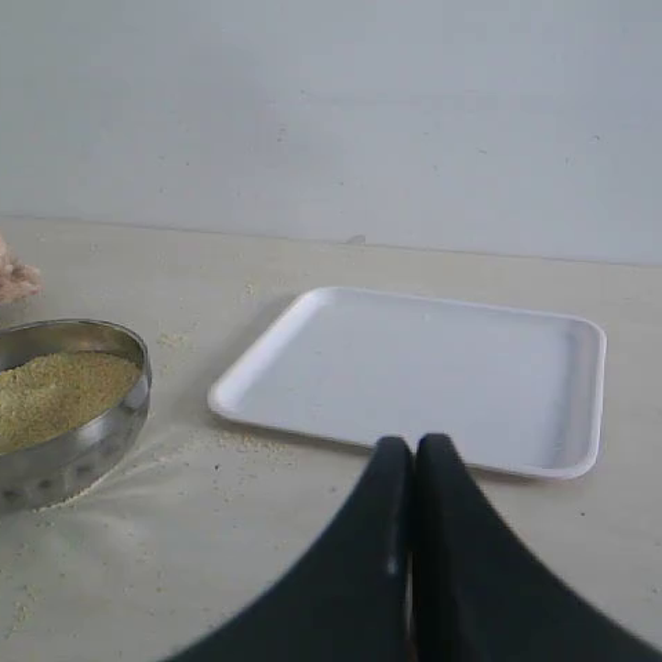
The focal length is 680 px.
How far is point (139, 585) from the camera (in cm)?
34.9
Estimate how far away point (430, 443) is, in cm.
11.2
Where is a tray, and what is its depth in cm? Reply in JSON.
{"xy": [355, 366], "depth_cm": 52.2}
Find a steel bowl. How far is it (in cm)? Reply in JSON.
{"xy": [36, 476], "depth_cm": 35.4}
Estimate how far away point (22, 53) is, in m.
0.706
